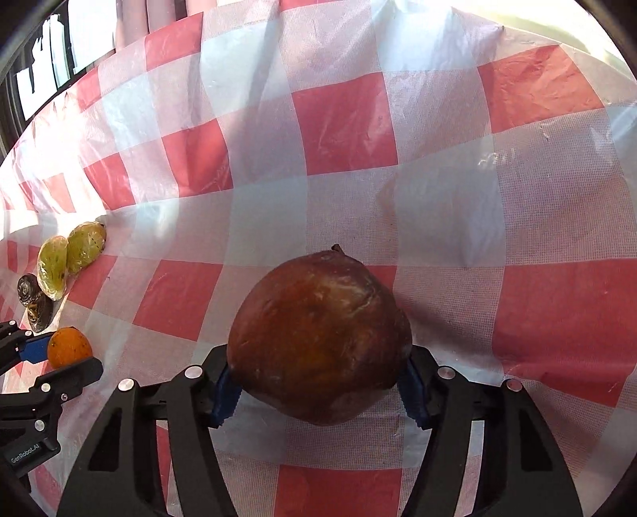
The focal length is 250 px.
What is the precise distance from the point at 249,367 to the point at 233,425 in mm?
56

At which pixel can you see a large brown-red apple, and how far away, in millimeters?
(318, 341), 61 millimeters

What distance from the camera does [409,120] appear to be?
0.107m

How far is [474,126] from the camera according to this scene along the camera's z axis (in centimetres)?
8.0

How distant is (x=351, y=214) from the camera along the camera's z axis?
0.137 m

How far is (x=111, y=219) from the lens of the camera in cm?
18.1

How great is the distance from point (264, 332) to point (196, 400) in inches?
1.36

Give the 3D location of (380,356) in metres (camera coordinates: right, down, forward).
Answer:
(0.017, 0.025, 0.062)

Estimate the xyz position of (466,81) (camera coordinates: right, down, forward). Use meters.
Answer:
(0.075, -0.094, 0.082)

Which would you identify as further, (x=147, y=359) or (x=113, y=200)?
(x=113, y=200)

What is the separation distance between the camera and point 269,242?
0.505 feet

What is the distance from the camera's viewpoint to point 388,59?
94 millimetres

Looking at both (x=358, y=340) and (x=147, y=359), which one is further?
(x=147, y=359)

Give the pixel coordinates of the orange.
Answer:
(68, 347)

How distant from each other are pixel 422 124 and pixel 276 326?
117mm

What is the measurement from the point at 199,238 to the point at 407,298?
5.72 inches

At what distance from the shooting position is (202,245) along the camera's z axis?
162 millimetres

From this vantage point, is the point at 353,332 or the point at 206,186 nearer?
the point at 353,332

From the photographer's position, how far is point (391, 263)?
0.124m
